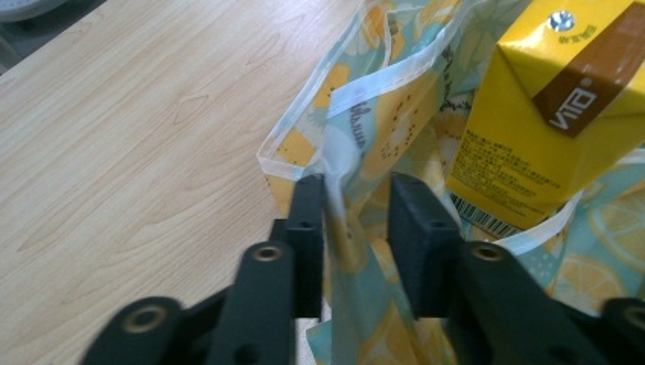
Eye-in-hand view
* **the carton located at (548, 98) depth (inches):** 3.3
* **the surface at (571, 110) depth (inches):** 3.2
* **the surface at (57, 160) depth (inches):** 9.3
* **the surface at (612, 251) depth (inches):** 5.6
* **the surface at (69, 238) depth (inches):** 8.2
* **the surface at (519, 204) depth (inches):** 4.9
